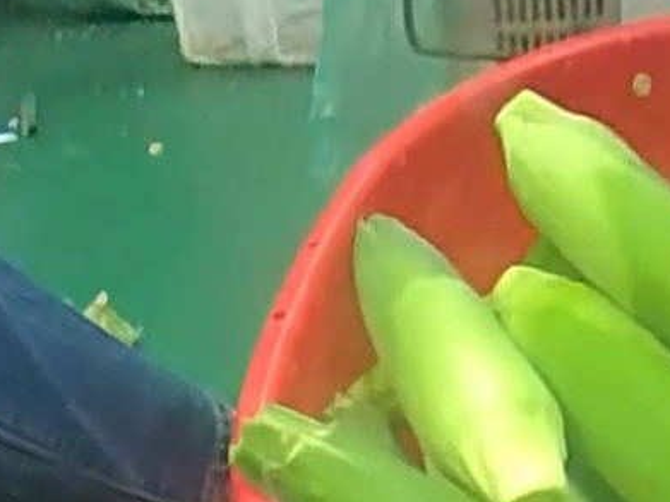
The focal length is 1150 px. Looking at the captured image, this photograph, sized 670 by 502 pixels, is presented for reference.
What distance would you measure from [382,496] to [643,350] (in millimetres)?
129

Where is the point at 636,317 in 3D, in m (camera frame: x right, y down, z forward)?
(0.129, 0.029, 0.492)

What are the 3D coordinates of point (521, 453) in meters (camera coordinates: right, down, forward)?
(0.071, 0.077, 0.431)

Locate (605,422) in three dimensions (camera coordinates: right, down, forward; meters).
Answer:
(0.103, 0.065, 0.435)

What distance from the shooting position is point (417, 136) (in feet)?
2.15

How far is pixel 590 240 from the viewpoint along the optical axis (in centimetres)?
51.4

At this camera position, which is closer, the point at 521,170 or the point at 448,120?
the point at 521,170

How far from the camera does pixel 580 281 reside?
51.5 cm

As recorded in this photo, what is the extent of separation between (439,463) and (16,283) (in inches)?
9.34

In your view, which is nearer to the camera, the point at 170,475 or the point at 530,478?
the point at 530,478

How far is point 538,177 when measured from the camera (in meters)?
0.55

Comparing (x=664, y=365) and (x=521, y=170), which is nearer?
(x=664, y=365)

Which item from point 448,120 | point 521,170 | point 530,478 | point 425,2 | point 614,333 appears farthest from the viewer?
point 425,2

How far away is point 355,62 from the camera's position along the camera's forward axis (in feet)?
3.52

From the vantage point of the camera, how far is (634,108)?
732 millimetres

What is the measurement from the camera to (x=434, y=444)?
0.46 metres

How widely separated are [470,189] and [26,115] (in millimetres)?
1455

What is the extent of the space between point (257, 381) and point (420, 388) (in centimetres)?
10.7

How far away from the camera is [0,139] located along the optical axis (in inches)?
76.69

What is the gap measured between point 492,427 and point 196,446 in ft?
0.75

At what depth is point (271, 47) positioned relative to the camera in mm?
2294

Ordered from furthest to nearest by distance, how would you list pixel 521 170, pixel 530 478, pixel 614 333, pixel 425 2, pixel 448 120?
pixel 425 2, pixel 448 120, pixel 521 170, pixel 614 333, pixel 530 478

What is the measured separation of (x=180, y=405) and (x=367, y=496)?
0.725 ft
